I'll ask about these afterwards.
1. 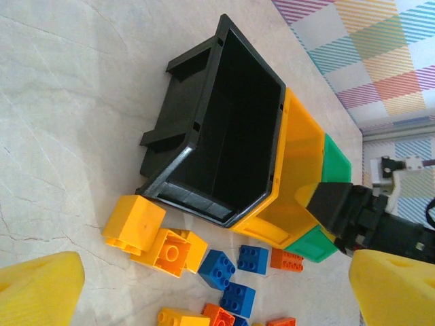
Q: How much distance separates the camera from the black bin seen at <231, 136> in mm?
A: Approximately 340 millimeters.
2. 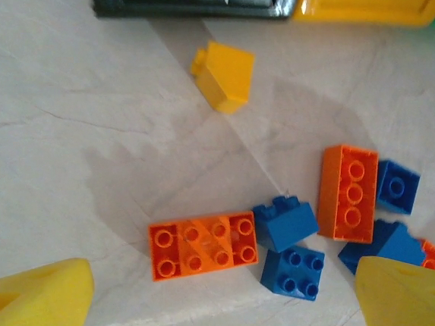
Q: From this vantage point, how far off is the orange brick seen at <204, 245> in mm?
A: Approximately 173 millimeters.
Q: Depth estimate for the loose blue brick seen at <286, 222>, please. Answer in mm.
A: Approximately 176 millimeters.
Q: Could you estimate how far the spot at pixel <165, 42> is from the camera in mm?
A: Approximately 197 millimeters.
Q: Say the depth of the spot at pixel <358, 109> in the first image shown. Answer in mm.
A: Approximately 776 millimeters.
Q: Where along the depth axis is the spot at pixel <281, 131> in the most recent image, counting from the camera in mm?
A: Approximately 214 millimeters.
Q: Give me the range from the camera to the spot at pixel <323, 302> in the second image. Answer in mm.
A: Approximately 212 millimeters.
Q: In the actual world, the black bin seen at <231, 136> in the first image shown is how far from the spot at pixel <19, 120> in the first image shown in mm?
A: Approximately 221 millimeters.
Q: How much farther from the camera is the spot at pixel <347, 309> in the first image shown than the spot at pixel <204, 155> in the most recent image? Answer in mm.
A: 409 millimeters.
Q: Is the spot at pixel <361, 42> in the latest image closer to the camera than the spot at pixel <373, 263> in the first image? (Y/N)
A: N.
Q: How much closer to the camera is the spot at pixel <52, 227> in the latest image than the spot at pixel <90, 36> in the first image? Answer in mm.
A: 64 millimeters.
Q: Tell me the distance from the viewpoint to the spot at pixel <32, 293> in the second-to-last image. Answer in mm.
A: Approximately 69 millimeters.
